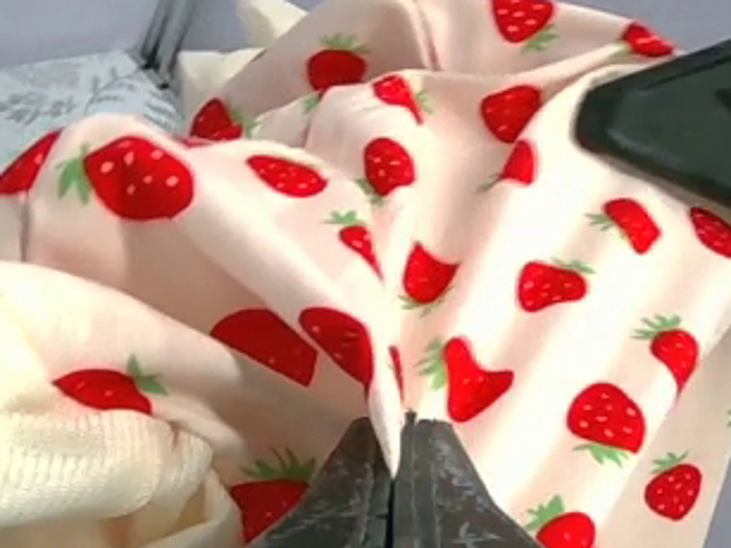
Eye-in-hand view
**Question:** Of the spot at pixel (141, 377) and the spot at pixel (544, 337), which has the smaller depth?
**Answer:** the spot at pixel (141, 377)

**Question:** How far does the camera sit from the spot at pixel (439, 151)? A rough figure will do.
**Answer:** 9 inches

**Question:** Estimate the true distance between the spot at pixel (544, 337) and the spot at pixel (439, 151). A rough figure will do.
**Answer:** 2 inches

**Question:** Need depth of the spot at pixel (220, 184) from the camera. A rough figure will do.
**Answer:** 6 inches

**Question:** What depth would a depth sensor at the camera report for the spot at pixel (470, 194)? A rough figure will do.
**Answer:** 9 inches

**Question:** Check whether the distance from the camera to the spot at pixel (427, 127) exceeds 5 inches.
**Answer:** yes

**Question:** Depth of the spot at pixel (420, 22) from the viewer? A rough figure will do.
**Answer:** 10 inches

